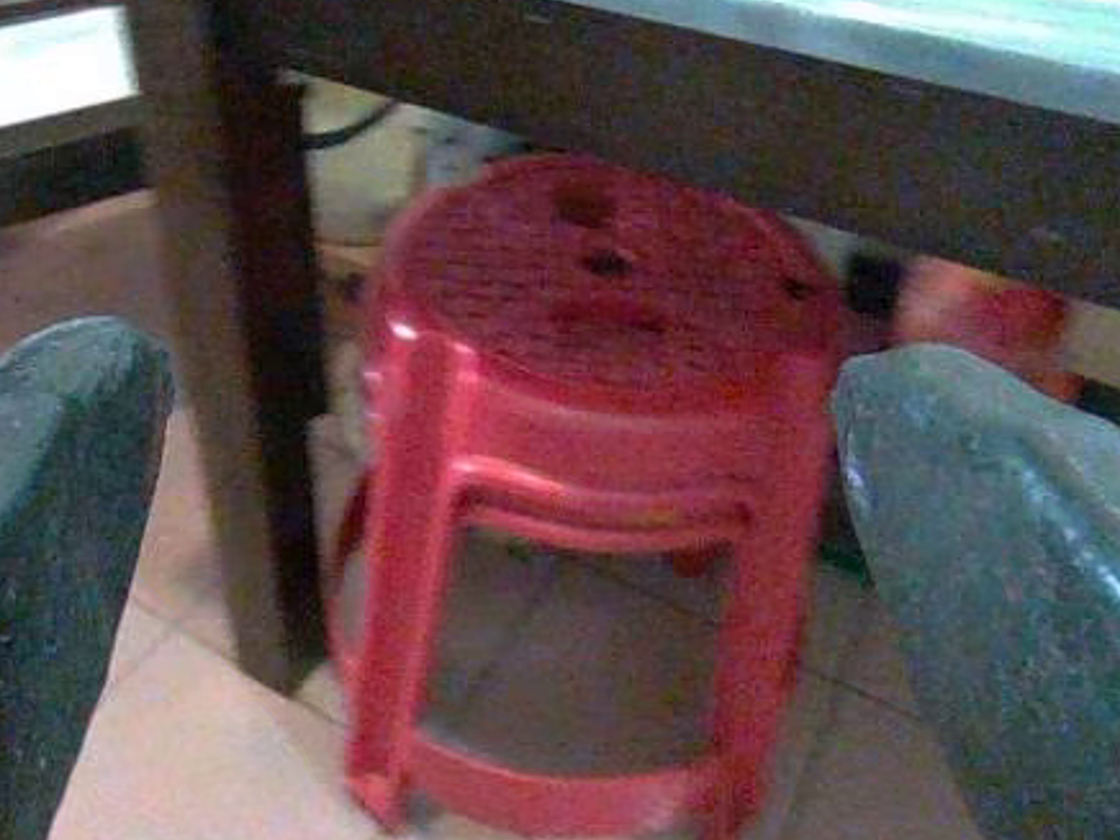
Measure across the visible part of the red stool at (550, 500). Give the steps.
Real size: about 26.6 cm
Edges: (365, 477), (819, 534)
Size in the image = sqrt((819 - 365)^2 + (534 - 477)^2) = 458 px
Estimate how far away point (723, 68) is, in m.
0.39
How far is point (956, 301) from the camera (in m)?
0.86
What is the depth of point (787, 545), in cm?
60.5
